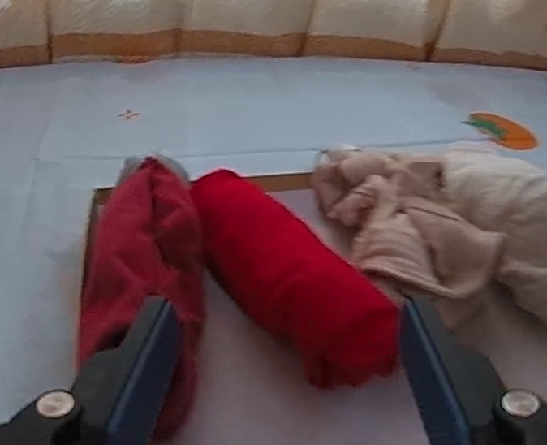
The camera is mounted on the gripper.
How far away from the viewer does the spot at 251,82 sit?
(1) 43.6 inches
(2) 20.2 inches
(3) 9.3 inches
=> (2)
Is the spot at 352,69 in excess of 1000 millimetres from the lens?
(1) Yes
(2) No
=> (2)
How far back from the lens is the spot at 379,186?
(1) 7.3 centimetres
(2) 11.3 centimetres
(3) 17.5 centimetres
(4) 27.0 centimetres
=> (4)
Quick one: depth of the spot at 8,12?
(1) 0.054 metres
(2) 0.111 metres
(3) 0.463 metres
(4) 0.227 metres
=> (3)
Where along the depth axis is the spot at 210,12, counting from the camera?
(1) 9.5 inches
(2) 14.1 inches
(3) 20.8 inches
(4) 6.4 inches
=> (3)
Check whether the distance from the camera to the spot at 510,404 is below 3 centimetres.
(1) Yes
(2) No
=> (2)
